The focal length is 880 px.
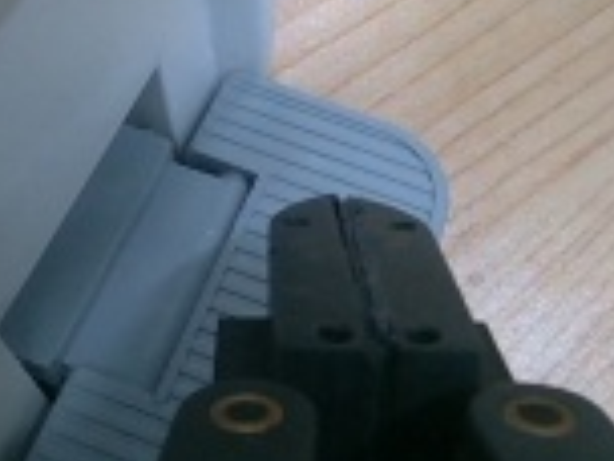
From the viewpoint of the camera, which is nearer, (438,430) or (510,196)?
(438,430)

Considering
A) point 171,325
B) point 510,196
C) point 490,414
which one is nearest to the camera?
point 490,414

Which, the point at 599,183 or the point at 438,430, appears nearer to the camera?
the point at 438,430

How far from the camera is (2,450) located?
0.096m

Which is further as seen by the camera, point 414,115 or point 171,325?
point 414,115

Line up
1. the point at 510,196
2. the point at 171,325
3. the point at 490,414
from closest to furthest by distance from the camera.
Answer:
1. the point at 490,414
2. the point at 171,325
3. the point at 510,196

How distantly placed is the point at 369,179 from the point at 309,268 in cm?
4.4

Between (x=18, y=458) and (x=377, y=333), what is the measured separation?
0.049m

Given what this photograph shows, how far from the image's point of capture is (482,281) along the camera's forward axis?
13.0 cm

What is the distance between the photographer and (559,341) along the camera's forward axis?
125 millimetres

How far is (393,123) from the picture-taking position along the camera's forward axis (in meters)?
0.144

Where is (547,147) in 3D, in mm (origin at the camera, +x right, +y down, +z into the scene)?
(38, -13, 142)

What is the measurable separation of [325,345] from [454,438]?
1.4 cm

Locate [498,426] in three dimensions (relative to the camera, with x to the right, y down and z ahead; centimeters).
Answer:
(1.5, 1.5, 7.0)

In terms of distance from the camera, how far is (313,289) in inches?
3.40

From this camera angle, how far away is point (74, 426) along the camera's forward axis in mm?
97

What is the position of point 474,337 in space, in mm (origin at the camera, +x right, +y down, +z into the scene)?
(15, 10, 80)

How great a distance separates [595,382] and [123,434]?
6.5 centimetres

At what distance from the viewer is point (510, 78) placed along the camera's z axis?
0.149m

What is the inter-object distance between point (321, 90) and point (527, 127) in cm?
3.4

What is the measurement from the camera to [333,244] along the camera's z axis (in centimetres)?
9.4

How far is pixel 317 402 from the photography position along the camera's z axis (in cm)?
7.8

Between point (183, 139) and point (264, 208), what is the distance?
16mm
